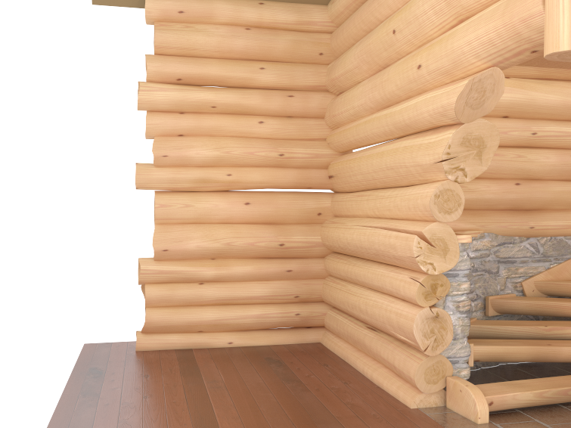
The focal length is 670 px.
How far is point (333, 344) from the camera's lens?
8208 mm

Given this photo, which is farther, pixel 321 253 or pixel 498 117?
pixel 321 253

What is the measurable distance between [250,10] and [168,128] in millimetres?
1798

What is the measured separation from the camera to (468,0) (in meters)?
4.92

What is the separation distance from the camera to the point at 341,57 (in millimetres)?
8119

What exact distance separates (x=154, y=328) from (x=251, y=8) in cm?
415

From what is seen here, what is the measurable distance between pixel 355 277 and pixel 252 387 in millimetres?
1731

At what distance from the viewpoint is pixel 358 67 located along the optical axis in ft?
24.5

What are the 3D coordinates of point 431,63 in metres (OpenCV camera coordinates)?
(1.20, -1.23, 5.44)

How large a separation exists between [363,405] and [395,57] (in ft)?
10.9

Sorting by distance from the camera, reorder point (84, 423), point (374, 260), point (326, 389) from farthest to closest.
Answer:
point (374, 260) > point (326, 389) > point (84, 423)

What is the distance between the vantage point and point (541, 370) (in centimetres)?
705

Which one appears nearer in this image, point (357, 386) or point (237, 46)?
point (357, 386)

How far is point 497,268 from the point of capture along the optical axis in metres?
7.30

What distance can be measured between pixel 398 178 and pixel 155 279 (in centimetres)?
348

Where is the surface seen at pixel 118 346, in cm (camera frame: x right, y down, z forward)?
(-211, 168, 861)

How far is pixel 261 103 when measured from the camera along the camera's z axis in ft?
27.8

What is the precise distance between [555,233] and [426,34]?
9.96 ft

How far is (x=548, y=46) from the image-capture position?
3.66 metres

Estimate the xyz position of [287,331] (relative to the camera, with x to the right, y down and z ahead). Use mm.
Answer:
(31, 1533, 8742)

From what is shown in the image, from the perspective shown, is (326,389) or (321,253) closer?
(326,389)

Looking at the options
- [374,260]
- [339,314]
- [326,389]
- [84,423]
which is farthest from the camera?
[339,314]

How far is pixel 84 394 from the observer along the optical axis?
640 centimetres
